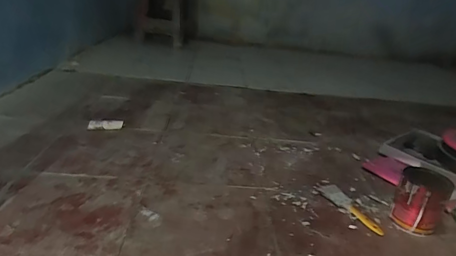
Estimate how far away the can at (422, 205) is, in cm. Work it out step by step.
Opposite edges: (432, 170), (406, 232)
Real size ~ 15.4 cm
Size in pixels = sqrt((432 - 406)**2 + (232 - 170)**2) = 67 px
Focal length ~ 330 px
Depth = focal length * real size / size in pixels = 330 * 15.4 / 67 = 75.9 cm
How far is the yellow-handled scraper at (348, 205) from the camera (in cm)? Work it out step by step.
Opposite edges: (319, 186), (384, 233)
Real size ~ 19.8 cm
Size in pixels = sqrt((384 - 319)**2 + (233 - 186)**2) = 80 px
Depth = focal length * real size / size in pixels = 330 * 19.8 / 80 = 81.7 cm
